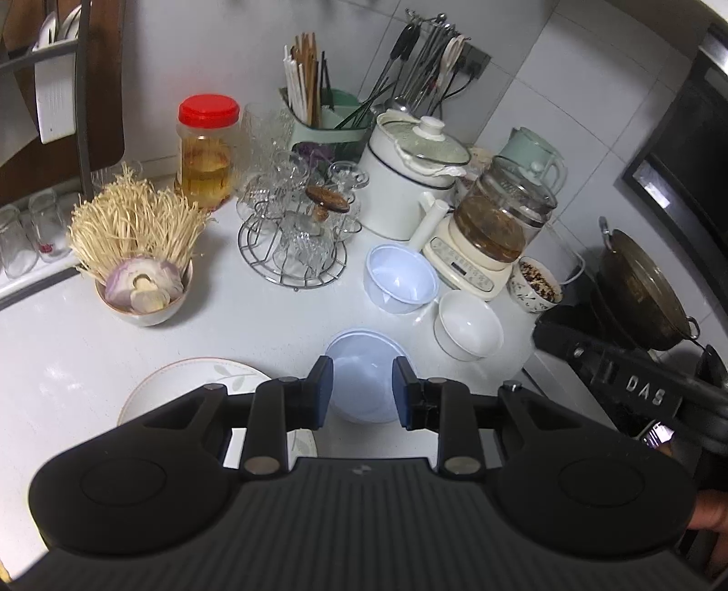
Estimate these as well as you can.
[INFO] true distance the spot at pixel (352, 423) to the spot at pixel (349, 360) (cm): 8
[INFO] the spot at pixel (221, 252) depth from viewpoint (cm): 46
[INFO] depth at the spot at pixel (389, 52) (cm): 59
[INFO] the spot at pixel (349, 360) camera range (cm): 43
[INFO] the spot at pixel (460, 349) distance from the spot at pixel (389, 52) (cm): 59
[INFO] the spot at pixel (460, 349) compared to the spot at pixel (352, 423), nearer: spot at pixel (352, 423)
